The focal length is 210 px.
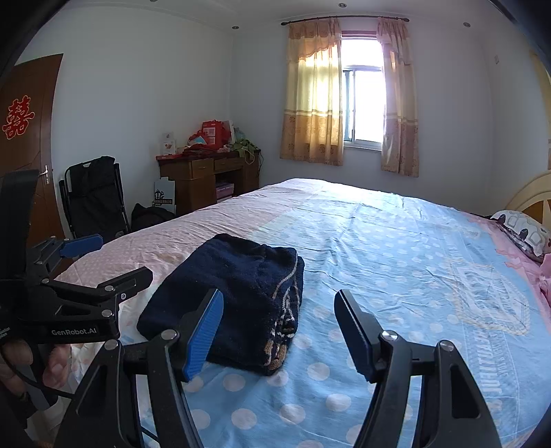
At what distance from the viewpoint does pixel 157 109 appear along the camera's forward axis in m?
1.683

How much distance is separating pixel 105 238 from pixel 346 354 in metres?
1.938

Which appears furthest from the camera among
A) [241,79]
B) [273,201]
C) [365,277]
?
[241,79]

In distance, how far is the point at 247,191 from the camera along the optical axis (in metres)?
2.491

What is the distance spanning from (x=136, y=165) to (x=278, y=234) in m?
1.896

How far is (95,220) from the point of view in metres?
1.285

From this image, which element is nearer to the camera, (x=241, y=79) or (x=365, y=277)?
(x=365, y=277)

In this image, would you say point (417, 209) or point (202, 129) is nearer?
point (417, 209)

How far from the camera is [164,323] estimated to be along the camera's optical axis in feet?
0.868

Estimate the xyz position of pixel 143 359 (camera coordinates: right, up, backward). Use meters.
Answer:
(-0.054, -0.049, -0.063)

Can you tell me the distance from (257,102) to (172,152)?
1.290 m

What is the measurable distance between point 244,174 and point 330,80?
148.6 centimetres

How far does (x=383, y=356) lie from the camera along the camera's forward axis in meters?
0.070

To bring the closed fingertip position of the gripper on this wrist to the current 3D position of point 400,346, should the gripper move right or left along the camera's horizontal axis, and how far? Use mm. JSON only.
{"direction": "right", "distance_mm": 50}

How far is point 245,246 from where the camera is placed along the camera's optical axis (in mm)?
438

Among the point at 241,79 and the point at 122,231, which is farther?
the point at 241,79

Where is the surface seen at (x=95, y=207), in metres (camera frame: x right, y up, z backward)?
(-1.484, 0.253, -1.266)

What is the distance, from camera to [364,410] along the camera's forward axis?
0.177 metres

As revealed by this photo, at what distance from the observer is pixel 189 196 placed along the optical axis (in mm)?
1807

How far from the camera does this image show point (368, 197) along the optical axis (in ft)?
3.563

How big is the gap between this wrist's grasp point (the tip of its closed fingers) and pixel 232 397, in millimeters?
185

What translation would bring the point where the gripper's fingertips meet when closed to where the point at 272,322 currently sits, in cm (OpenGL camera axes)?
(-0.6, -7.7, -14.2)

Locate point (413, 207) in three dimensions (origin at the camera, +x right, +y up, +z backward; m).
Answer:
(0.746, 0.166, -0.976)

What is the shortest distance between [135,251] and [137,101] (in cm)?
196.8

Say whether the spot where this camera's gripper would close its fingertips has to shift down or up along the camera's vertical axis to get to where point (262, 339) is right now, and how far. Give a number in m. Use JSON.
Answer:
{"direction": "down", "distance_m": 0.094}

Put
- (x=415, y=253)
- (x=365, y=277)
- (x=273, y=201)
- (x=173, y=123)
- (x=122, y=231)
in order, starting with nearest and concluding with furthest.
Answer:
(x=365, y=277) → (x=415, y=253) → (x=273, y=201) → (x=122, y=231) → (x=173, y=123)

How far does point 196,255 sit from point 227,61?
3165mm
